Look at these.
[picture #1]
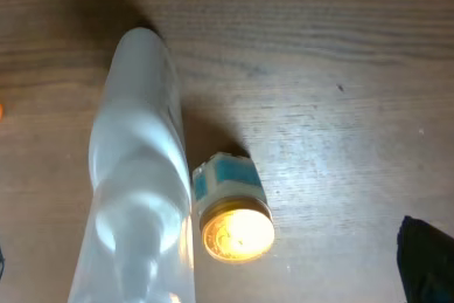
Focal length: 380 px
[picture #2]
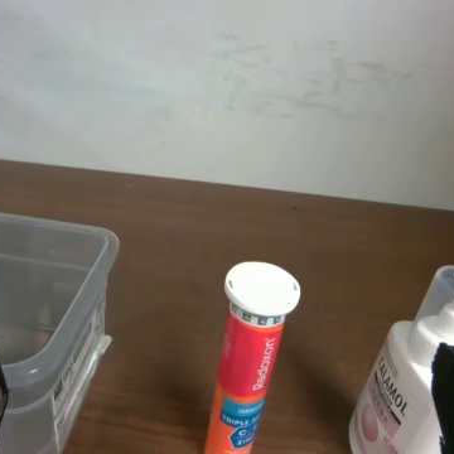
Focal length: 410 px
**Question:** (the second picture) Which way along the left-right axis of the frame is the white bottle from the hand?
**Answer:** right

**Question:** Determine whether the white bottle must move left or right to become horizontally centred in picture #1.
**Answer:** right

